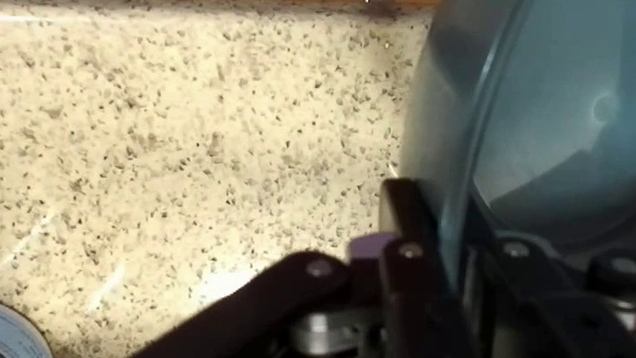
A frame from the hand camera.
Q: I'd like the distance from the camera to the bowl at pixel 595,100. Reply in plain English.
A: Along the camera's viewing axis, the bowl at pixel 595,100 is 220 mm out.
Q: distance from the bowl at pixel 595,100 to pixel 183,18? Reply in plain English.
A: A straight line from the bowl at pixel 595,100 to pixel 183,18 would be 189 mm long.
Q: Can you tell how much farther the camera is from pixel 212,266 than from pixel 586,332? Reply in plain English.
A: Along the depth axis, pixel 212,266 lies beyond pixel 586,332 by 260 mm.
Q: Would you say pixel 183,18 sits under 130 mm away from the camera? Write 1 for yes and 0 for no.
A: 0
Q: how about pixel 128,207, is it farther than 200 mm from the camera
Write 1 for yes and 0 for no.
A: 1
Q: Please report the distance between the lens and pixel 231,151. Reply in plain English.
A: Along the camera's viewing axis, pixel 231,151 is 336 mm out.
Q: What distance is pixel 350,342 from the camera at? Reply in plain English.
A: Pixel 350,342 has a depth from the camera of 124 mm.
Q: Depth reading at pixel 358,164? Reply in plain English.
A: Relative to the camera, pixel 358,164 sits at a depth of 337 mm.
